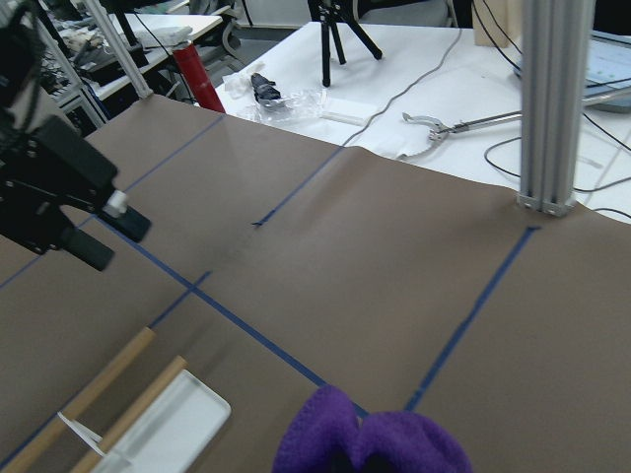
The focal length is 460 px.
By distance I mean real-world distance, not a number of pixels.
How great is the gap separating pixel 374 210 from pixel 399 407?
336 millimetres

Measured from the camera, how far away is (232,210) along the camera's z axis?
0.869 metres

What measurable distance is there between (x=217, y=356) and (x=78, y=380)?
228 mm

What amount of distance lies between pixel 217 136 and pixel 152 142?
0.199 meters

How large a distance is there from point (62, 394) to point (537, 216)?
736mm

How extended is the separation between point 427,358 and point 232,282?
0.335 meters

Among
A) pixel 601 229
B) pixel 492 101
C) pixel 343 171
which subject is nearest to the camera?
pixel 601 229

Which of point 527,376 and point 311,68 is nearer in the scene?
point 527,376

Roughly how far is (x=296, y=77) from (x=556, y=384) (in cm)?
119.0

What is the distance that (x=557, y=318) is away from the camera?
531 mm

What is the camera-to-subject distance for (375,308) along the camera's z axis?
616 millimetres

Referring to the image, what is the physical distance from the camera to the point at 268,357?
61.2 centimetres

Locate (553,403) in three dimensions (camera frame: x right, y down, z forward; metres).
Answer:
(0.244, 0.174, 0.469)

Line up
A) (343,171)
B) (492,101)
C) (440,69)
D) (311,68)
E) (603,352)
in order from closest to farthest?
1. (603,352)
2. (343,171)
3. (492,101)
4. (440,69)
5. (311,68)

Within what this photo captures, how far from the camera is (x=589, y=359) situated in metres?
0.490

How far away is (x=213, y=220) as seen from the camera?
86.7 cm

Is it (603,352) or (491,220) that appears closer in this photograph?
(603,352)

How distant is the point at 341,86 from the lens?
1304 millimetres

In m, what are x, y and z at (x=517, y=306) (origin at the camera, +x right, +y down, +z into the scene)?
(0.245, 0.088, 0.557)

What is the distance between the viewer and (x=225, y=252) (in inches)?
31.07

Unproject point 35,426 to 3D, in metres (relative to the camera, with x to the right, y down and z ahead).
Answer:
(-0.399, 0.272, 0.645)

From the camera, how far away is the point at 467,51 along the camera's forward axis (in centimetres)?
123.2
